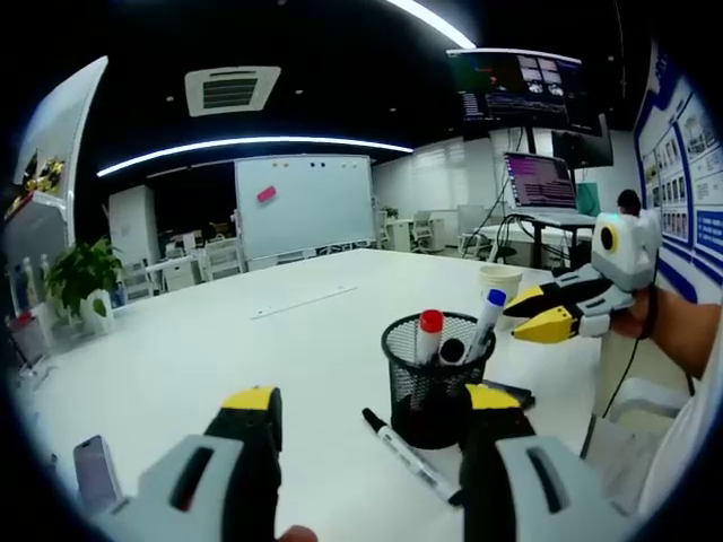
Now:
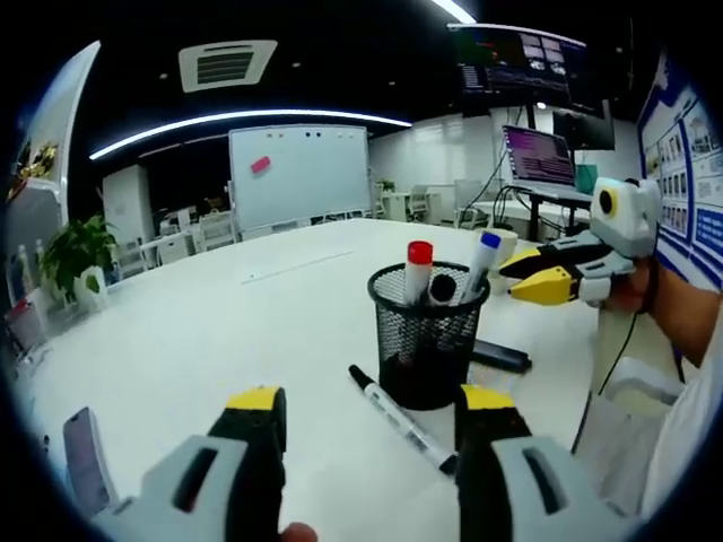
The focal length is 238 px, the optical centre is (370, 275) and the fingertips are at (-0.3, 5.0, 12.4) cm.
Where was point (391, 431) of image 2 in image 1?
[403, 469]
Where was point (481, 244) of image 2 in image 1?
[488, 302]
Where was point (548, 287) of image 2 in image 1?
[550, 327]
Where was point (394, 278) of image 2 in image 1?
[406, 334]
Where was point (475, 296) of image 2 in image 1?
[481, 351]
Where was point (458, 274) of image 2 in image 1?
[466, 327]
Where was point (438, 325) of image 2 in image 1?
[448, 379]
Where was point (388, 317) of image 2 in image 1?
[400, 372]
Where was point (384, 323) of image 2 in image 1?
[397, 377]
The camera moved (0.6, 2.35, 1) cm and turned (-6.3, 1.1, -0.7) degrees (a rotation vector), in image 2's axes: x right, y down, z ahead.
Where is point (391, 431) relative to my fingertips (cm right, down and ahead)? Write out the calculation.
In image 1: (403, 469)
Lens distortion: too large to triangulate
Estimated depth ≈ 15.1 cm
Right of the camera ≈ 1.6 cm
Down from the camera ≈ 11.8 cm
From the fingertips = (right, down, depth) - fingertips = (1.6, 11.8, 15.1) - (-0.3, 5.0, 12.4) = (1.9, 6.8, 2.7) cm
Would closing now pinch that exact spot? no
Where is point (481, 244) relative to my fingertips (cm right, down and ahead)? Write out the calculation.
In image 1: (488, 302)
Lens distortion: too large to triangulate
Estimated depth ≈ 14.4 cm
Right of the camera ≈ 7.4 cm
Down from the camera ≈ -2.0 cm
From the fingertips = (right, down, depth) - fingertips = (7.4, -2.0, 14.4) - (-0.3, 5.0, 12.4) = (7.7, -7.0, 2.0) cm
Would closing now pinch that exact spot? no
